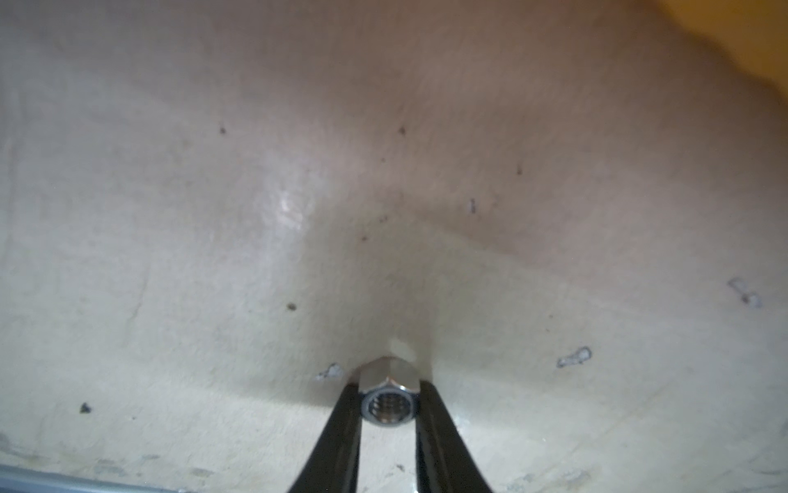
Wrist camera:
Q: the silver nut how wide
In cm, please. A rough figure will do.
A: 2 centimetres
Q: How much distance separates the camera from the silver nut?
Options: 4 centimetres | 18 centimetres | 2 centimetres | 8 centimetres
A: 8 centimetres
